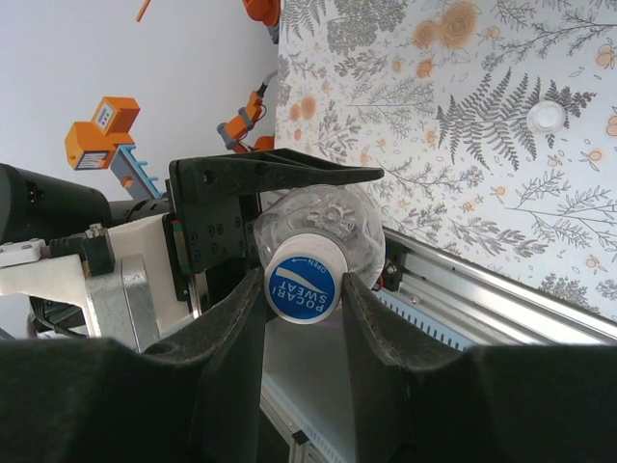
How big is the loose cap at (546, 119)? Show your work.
Physical size ≈ 2.9 cm
Edge pixels: (545, 101), (547, 133)
Size in the image = √((547 - 545)² + (133 - 101)²) = 32 px
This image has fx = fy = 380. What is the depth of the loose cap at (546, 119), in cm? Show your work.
Depth = focal length × physical size / size in the image = 380 × 2.9 / 32 = 34.4 cm
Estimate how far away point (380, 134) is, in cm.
52.5
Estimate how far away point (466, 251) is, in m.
0.445
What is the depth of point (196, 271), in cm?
20.2
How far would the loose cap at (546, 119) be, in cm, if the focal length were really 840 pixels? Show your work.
Depth = focal length × physical size / size in the image = 840 × 2.9 / 32 = 76.1 cm
